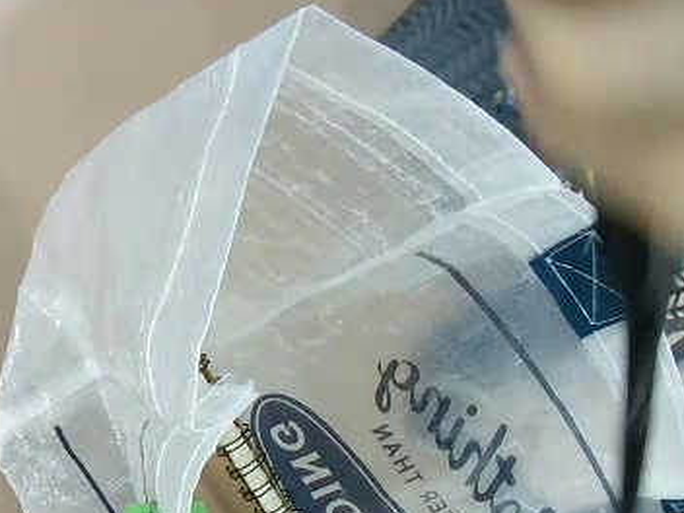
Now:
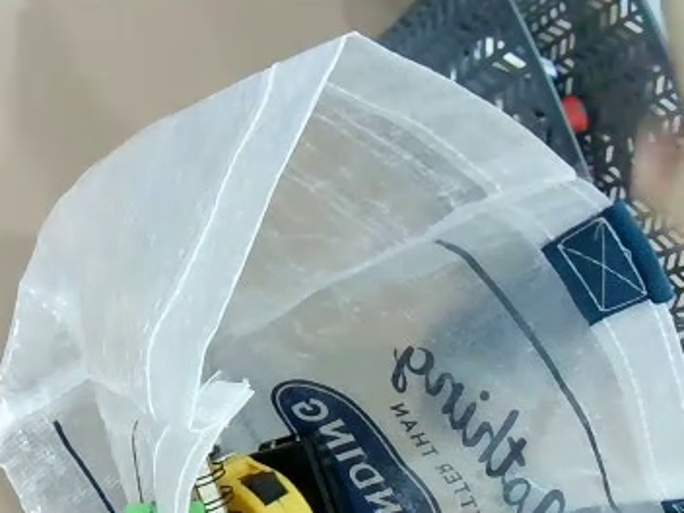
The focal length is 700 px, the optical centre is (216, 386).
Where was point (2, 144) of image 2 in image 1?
[0, 146]
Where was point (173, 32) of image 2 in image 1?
[172, 33]
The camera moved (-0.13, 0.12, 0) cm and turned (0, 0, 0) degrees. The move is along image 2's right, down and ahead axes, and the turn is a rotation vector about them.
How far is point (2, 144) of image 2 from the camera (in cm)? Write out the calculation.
Same point in image 1: (0, 146)
Lens distortion: too large to triangulate
Depth by eye ~ 35.0 cm
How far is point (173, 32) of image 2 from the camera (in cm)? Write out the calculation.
Same point in image 1: (172, 33)
Lens distortion: too large to triangulate
Depth by eye ~ 40.2 cm
